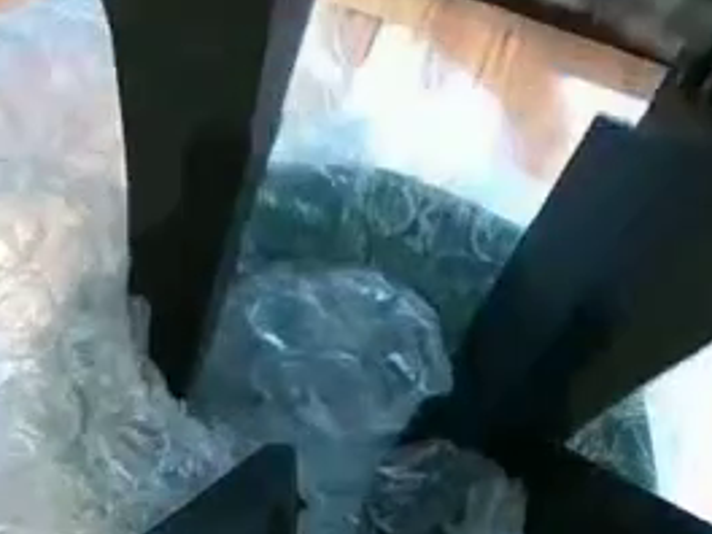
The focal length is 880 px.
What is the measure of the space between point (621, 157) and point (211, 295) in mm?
58

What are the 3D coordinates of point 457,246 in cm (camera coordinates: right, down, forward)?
(1.6, -0.3, 14.3)

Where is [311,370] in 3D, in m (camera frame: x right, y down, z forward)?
(-0.007, 0.015, 0.128)

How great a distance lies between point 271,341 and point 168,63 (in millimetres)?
44

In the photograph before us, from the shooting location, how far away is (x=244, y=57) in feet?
0.346

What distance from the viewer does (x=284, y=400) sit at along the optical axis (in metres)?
0.127

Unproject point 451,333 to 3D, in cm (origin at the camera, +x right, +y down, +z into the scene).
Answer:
(1.5, 1.0, 13.6)

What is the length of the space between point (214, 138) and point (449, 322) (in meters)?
0.049

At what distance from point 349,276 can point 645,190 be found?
0.154 ft

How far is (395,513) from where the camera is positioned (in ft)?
0.384

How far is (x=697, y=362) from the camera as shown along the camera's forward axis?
0.904 feet

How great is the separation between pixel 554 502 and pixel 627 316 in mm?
31

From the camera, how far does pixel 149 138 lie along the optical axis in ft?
0.372

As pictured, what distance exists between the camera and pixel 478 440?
0.124 m

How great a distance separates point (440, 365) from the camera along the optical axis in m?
0.130

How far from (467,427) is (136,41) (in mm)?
68

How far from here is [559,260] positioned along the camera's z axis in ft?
0.395

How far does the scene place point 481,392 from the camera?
4.94 inches
